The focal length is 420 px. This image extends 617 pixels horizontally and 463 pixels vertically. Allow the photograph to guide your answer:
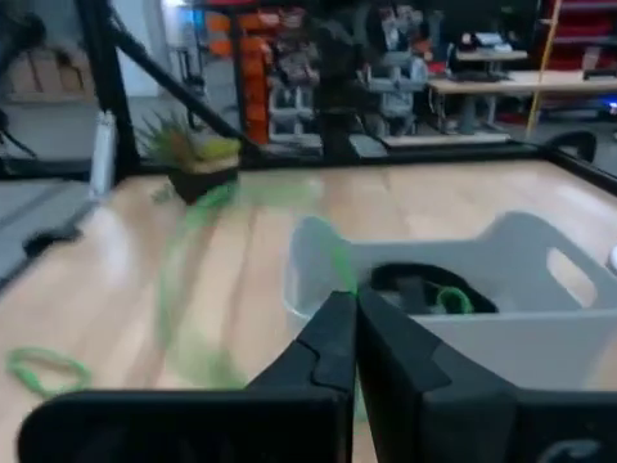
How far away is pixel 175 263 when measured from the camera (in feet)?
1.417

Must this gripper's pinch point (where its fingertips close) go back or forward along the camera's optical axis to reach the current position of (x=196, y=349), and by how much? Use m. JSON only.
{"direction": "forward", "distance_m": 0.205}

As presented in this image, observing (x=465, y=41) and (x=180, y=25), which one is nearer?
(x=465, y=41)

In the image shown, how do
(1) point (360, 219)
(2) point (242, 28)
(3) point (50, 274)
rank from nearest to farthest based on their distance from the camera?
(3) point (50, 274)
(1) point (360, 219)
(2) point (242, 28)

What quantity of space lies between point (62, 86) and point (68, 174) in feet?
14.588

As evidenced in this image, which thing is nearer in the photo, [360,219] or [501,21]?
[360,219]

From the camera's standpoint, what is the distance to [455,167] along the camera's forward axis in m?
0.685

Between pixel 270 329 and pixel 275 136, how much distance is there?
2.167m

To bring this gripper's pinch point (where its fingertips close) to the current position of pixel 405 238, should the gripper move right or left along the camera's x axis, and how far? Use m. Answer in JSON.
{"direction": "right", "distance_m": 0.098}

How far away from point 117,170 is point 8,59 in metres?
0.246

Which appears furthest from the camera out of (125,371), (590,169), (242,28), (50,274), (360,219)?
(242,28)

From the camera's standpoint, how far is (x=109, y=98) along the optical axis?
644mm

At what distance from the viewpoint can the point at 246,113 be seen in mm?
2503

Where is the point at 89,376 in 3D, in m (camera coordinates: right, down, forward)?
(-0.154, 0.102, 0.292)

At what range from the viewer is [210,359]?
304 mm

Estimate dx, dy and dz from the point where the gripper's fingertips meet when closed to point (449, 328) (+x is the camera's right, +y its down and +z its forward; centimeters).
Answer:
(6.2, 3.2, 10.7)

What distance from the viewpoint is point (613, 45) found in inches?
136.42

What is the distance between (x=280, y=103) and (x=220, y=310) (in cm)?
210.3

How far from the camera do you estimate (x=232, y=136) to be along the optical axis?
0.683 metres

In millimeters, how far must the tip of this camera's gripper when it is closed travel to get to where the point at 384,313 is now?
23

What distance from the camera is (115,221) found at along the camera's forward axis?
53.2cm

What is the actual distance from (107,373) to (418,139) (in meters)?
0.682

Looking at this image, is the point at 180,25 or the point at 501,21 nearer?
the point at 501,21

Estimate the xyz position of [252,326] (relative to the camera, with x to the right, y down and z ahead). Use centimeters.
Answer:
(-4.5, 7.7, 33.7)

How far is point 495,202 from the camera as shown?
0.548 metres

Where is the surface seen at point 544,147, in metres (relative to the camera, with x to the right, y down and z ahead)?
(0.406, -0.145, 0.707)

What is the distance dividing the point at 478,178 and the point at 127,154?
559 mm
